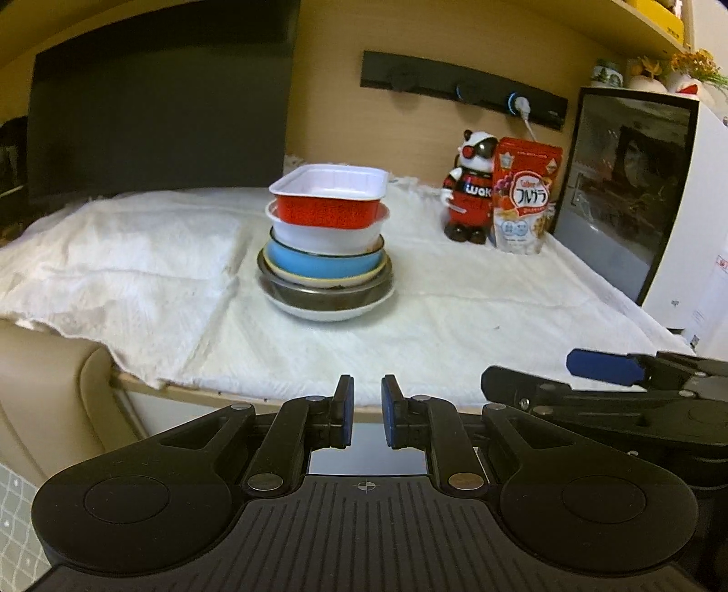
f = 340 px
### Along the optical axis, what's the offset from the spot at x=179, y=234 to the spot at x=403, y=82?
1: 0.155 m
2: 0.036 m
3: 0.058 m
4: 0.095 m
4

### What depth would a depth sensor at the camera report for the spot at x=140, y=237?
1: 0.205 m
2: 0.780 m
3: 0.499 m
4: 0.320 m
3

### Please report the distance between the lens and the spot at x=113, y=126.
1: 1.770 m
2: 3.276 m
3: 0.957 m
4: 0.517 m
4

### Does the spot at x=129, y=210 lie beyond 1.2 m of the camera?
1: Yes
2: No
2

### Say the depth of the spot at x=179, y=68.
1: 1.905 m
2: 0.964 m
3: 0.488 m
3

### Quick one: depth of the spot at x=463, y=324?
1: 0.795 m
2: 1.417 m
3: 2.524 m
4: 0.447 m
4

### Please determine how far apart the spot at x=140, y=237 and the spot at x=403, y=82 are.
1: 0.987 m
2: 0.603 m
2

### Please compute the straight-line distance between the spot at x=179, y=68 and the spot at x=463, y=324.
1: 1.320 m
2: 0.713 m
2

